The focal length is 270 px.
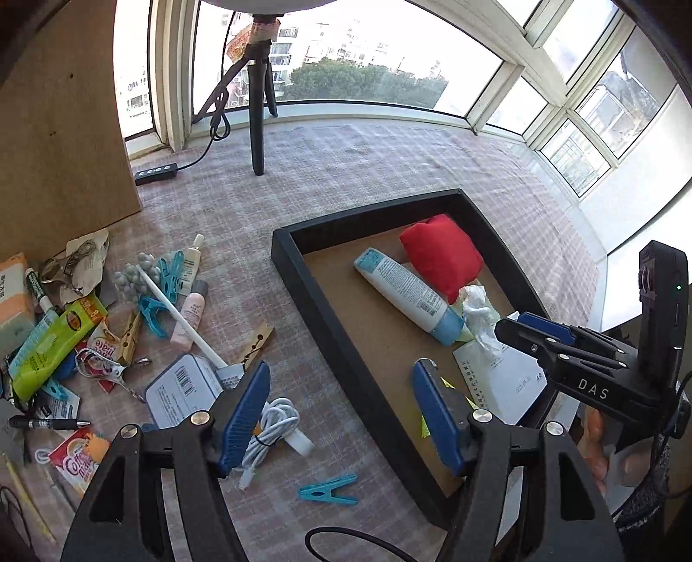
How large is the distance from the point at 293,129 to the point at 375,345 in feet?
1.257

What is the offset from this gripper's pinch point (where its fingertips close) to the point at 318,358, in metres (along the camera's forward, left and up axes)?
(0.116, 0.022, -0.027)

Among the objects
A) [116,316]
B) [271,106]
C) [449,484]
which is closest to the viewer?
[116,316]

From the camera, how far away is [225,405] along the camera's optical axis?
8.1cm

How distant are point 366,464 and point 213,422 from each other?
7.70 inches

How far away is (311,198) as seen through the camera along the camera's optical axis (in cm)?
33.2

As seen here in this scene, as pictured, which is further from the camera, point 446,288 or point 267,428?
point 446,288

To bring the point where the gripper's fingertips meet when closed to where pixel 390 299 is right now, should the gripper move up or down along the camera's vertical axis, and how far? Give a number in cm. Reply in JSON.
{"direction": "up", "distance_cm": 2.8}

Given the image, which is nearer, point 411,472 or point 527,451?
point 527,451

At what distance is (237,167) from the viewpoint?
322 millimetres

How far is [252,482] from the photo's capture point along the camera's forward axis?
17.7cm

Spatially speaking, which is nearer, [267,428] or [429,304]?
[267,428]

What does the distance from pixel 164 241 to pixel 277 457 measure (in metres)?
0.252

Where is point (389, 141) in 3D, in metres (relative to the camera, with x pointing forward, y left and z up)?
(0.468, -0.095, 0.307)

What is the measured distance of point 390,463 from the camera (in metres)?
0.215

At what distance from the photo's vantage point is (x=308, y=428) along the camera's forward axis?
8.38 inches

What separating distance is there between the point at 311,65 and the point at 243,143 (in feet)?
0.669

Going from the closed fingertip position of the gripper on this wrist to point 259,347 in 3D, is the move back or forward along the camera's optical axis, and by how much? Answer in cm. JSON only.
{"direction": "forward", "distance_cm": 9.2}

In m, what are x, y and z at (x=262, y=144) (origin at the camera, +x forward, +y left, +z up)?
(0.300, 0.105, 0.196)

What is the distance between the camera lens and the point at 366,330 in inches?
10.60

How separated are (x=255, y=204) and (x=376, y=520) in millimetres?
376

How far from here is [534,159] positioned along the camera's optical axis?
0.920 m

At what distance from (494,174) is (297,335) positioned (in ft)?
2.183

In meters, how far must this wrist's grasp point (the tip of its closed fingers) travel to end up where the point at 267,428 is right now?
0.097

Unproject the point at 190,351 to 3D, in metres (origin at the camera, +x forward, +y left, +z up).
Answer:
(0.209, 0.137, -0.053)

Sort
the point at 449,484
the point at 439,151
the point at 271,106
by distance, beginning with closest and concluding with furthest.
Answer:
1. the point at 449,484
2. the point at 271,106
3. the point at 439,151

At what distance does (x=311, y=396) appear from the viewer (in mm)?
227
